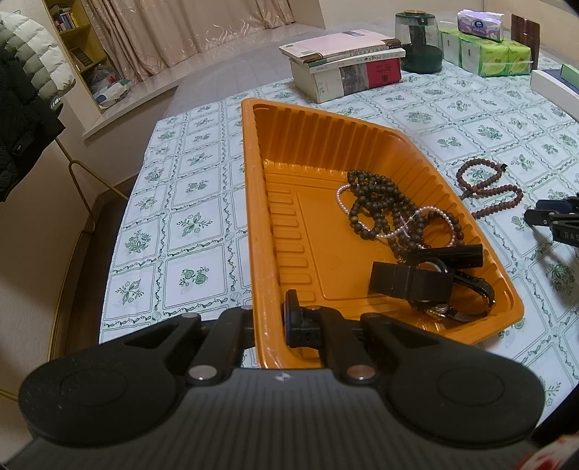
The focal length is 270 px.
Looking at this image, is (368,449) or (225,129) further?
(225,129)

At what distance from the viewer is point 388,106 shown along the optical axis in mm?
443

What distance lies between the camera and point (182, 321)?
0.272 ft

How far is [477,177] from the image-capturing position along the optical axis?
11.42 inches

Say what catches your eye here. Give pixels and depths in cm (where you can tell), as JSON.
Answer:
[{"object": "pale pearl strand", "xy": [430, 207]}, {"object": "dark bead string", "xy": [380, 206]}, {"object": "orange tray", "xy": [253, 217], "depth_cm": 14.7}, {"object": "black watch", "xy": [434, 289], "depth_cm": 16.8}]

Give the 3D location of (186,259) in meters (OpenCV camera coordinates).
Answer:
(-0.122, 0.038, 0.327)

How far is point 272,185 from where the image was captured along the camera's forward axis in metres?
0.27

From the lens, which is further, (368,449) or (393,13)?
(393,13)

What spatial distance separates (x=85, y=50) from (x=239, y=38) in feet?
4.16

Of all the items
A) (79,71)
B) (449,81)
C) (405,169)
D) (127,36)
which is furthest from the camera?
(127,36)

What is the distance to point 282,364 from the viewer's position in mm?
97

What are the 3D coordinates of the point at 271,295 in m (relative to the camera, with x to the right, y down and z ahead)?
(-0.005, 0.030, 0.118)

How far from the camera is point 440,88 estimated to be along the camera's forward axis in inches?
17.75

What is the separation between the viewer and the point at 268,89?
628mm

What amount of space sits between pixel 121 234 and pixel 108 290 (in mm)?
106

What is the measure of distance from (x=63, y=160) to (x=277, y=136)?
4.918 ft

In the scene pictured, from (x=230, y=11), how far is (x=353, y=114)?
1.80 m

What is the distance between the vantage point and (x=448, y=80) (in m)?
0.47
